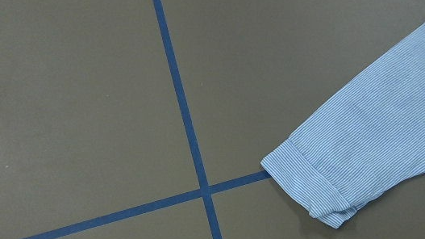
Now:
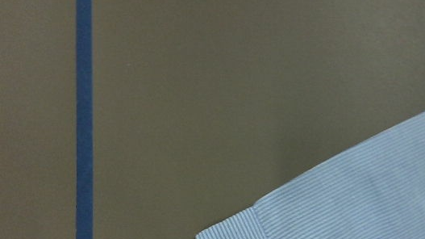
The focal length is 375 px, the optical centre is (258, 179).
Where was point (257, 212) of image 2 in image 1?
[291, 141]
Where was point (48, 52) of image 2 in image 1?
[160, 90]
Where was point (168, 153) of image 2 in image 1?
[233, 123]
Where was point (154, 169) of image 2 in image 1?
[228, 134]
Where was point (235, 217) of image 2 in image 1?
[279, 147]
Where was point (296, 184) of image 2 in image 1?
[309, 119]
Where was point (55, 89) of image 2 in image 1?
[168, 107]
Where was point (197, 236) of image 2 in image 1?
[261, 162]
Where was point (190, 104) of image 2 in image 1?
[238, 94]
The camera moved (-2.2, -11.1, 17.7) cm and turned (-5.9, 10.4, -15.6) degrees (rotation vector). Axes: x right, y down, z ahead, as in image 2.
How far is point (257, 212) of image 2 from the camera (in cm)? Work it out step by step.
Match in image 1: (291, 141)
Lens distortion: small
Without the rotation = (291, 141) rotated by (5.9, -10.4, 15.6) degrees = (238, 103)
Disparity in y = 103 - 212 = -109 px
Pixels from centre = 103 - 179 = -76 px
Depth = (focal length * move down - pixels from centre * move ahead) / disparity = (375 * (-11.1) - (-76) * 17.7) / (-109) = (-4162.5 - (-1345.2)) / (-109) = -2817.3 / (-109) = 25.8 cm
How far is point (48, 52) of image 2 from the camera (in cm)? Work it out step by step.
Match in image 1: (160, 90)
Lens distortion: small
Without the rotation = (160, 90) rotated by (5.9, -10.4, 15.6) degrees = (115, 6)
Disparity in x = 115 - 48 = 67 px
Pixels from centre = 115 - 258 = -143 px
Depth = (focal length * move right - pixels from centre * move ahead) / disparity = (375 * (-2.2) - (-143) * 17.7) / 67 = (-825 - (-2531.1)) / 67 = 1706.1 / 67 = 25.5 cm
